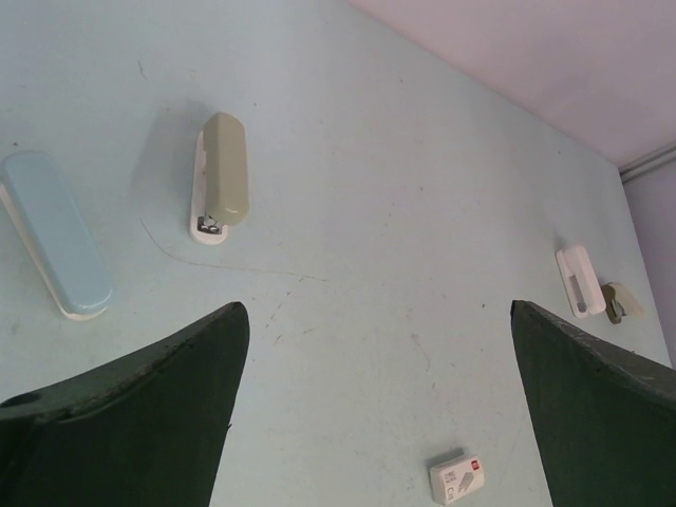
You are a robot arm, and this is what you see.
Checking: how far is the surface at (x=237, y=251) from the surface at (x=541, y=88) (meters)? Approximately 0.603 m
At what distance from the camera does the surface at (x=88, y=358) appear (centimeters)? Approximately 31.5 cm
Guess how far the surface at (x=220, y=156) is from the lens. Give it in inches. Approximately 14.2 in
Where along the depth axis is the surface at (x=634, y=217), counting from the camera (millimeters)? Approximately 906 mm
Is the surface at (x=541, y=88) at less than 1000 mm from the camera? Yes
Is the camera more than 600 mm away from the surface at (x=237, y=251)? No
